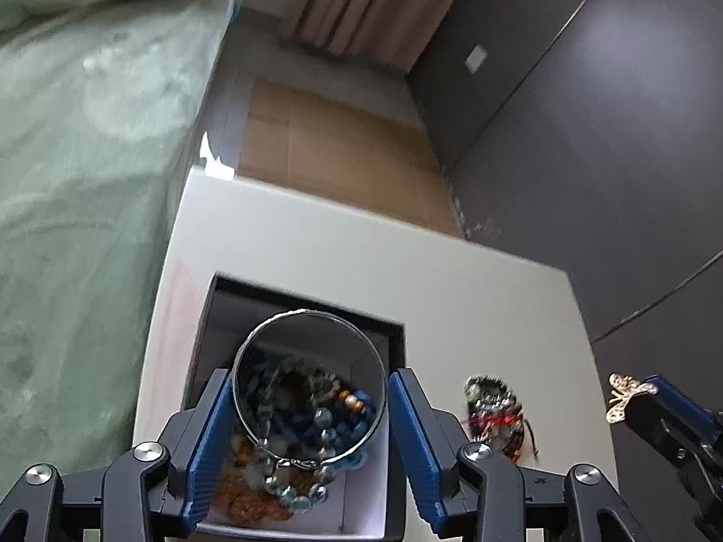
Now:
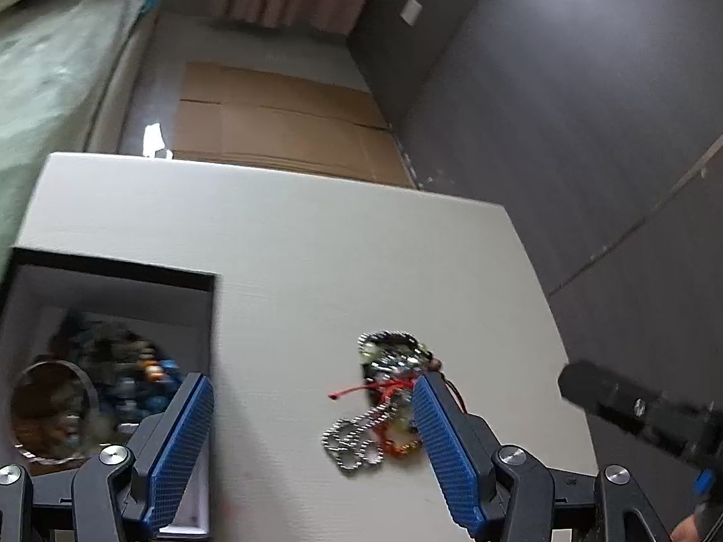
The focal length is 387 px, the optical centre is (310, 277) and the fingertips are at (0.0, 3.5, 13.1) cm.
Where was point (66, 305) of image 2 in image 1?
[235, 331]
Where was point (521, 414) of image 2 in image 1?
[573, 451]
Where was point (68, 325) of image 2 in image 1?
[251, 354]
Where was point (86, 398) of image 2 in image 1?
[272, 424]
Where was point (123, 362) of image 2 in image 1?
[314, 393]
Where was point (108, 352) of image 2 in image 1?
[301, 384]
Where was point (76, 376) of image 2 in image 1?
[261, 403]
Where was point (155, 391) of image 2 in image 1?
[357, 420]
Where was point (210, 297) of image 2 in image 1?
[393, 343]
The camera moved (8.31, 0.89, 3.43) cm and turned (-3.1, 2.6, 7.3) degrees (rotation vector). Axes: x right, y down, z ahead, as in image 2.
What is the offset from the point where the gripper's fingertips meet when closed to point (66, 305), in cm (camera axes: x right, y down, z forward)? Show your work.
Same point in image 1: (235, 331)
Lens distortion: too large to triangulate
Depth ≈ 17.8 cm
Right of the camera ≈ -13.1 cm
Down from the camera ≈ 1.5 cm
From the fingertips = (right, down, depth) - fingertips = (-13.1, 1.5, 17.8) - (0.0, 3.5, 13.1) = (-13.1, -2.0, 4.7) cm
Between the fingers? no
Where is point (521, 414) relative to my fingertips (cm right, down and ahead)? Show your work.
Same point in image 1: (573, 451)
Lens distortion: too large to triangulate
Depth ≈ 25.1 cm
Right of the camera ≈ 16.2 cm
Down from the camera ≈ 10.5 cm
From the fingertips = (right, down, depth) - fingertips = (16.2, 10.5, 25.1) - (0.0, 3.5, 13.1) = (16.2, 7.0, 12.0) cm
Between the fingers? no
